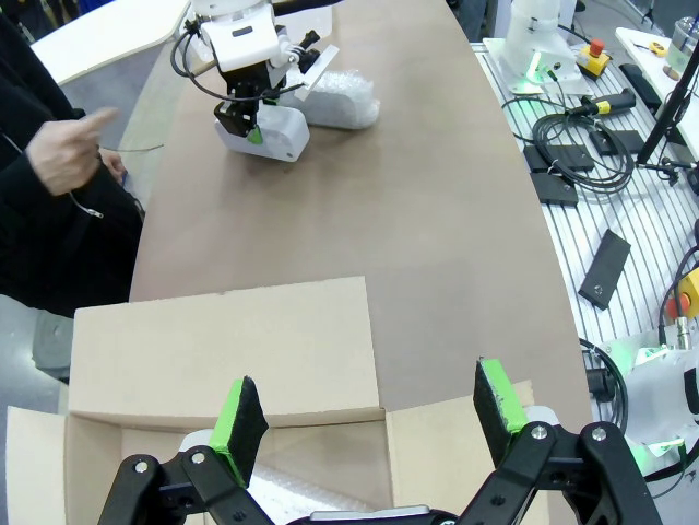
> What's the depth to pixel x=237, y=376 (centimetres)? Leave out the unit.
34.0
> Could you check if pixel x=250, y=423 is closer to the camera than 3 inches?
No
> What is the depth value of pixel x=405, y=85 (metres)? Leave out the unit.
0.640
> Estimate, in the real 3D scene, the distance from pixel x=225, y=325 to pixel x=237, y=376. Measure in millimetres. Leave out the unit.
51
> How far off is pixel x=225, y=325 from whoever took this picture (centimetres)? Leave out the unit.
36.0
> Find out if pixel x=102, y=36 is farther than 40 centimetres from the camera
Yes
